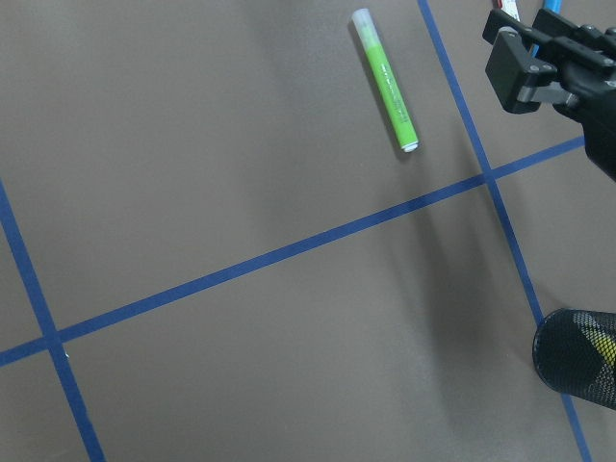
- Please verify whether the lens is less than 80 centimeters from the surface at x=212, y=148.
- Yep
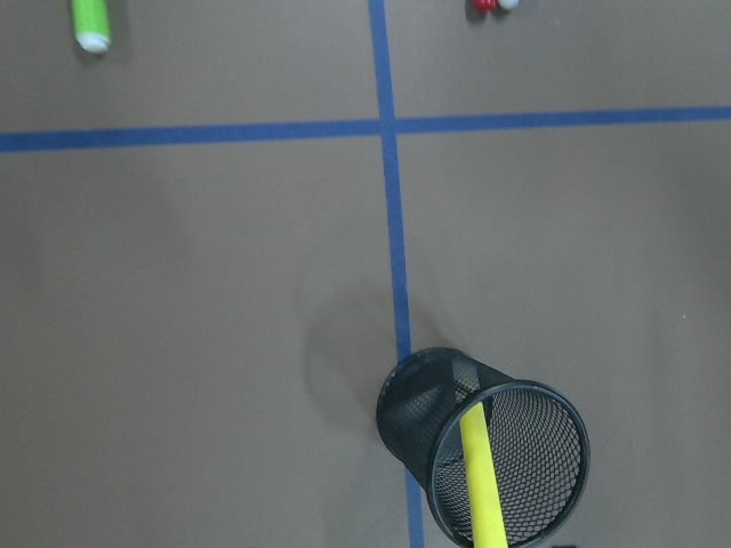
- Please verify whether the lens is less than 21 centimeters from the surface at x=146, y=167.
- Nope
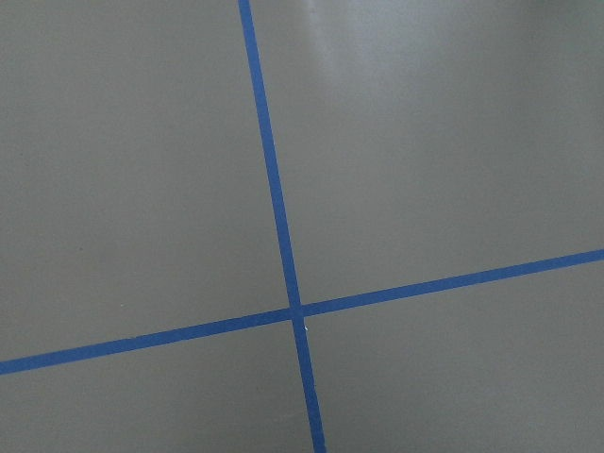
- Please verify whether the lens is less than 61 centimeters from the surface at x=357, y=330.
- Yep
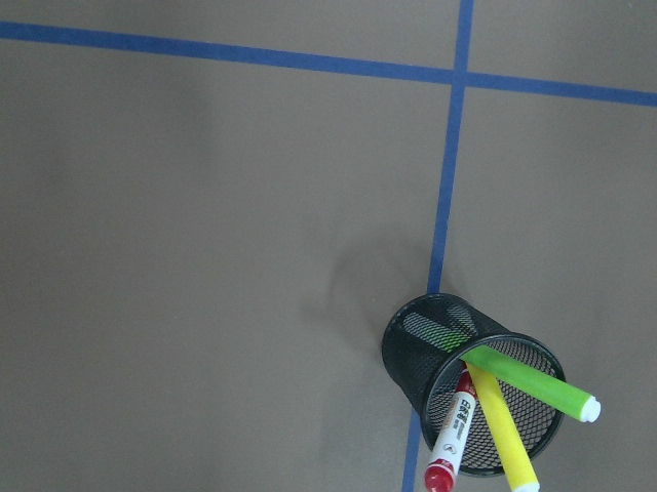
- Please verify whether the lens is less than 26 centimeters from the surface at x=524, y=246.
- Nope
